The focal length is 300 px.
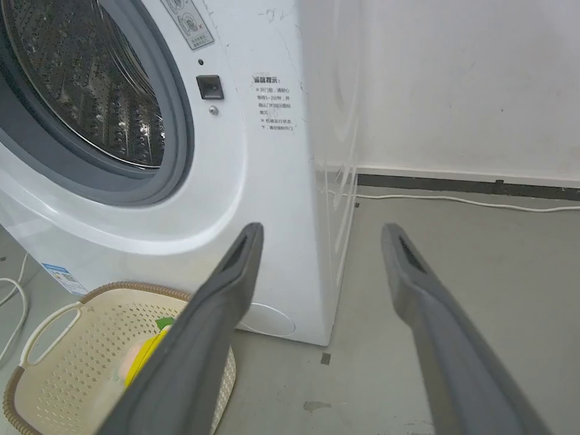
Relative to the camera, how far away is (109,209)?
18.98 inches

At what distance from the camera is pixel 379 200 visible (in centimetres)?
85.5

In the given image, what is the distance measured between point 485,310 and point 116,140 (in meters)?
0.784

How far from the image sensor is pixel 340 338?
0.575m

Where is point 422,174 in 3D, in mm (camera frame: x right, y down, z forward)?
(366, -119, 794)

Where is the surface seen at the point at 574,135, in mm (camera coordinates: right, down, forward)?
(659, -194, 623)

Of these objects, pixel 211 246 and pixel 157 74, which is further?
pixel 211 246

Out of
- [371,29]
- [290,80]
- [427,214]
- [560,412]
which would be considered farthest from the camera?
[427,214]

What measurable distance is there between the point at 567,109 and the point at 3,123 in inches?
40.80

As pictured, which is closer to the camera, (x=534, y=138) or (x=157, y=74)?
(x=157, y=74)

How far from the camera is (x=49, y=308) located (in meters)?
0.737

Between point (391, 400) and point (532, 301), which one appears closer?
point (391, 400)

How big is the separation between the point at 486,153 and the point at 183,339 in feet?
2.767

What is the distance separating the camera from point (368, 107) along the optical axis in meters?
0.737

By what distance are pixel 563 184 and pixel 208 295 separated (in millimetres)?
960

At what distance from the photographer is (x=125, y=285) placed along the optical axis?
1.784 ft

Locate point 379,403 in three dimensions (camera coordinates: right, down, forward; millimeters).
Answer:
(154, 322, 473)

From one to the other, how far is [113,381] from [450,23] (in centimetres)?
96.6

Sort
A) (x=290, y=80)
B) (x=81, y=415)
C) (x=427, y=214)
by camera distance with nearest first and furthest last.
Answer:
1. (x=290, y=80)
2. (x=81, y=415)
3. (x=427, y=214)

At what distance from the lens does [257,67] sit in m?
0.265

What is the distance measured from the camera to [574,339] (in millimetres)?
488

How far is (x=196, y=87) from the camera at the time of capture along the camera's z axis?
0.316 m

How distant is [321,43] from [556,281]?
69.7 cm
